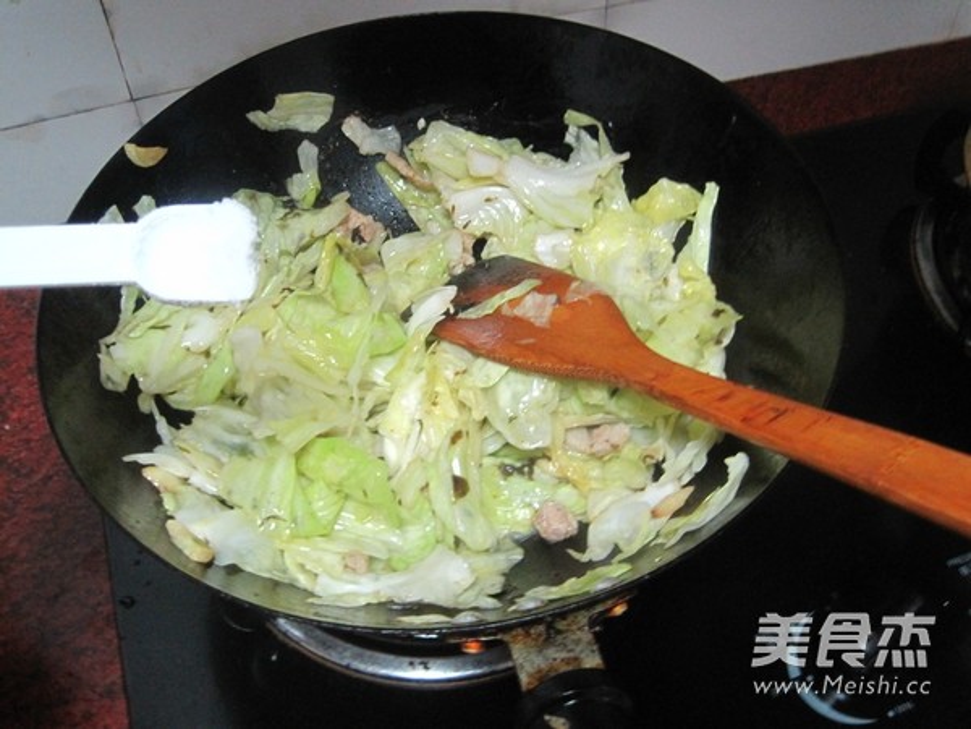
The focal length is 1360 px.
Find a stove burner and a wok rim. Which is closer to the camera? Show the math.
Stove burner: pixel (397, 656), depth ≈ 53.4 cm
Wok rim: pixel (394, 627), depth ≈ 47.2 cm
Compare the depths: 47.2 < 53.4
Closer: wok rim
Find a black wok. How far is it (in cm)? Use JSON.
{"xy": [478, 98], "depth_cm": 62.9}
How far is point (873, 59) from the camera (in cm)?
71.3
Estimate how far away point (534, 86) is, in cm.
62.1
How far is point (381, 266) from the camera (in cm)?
62.8
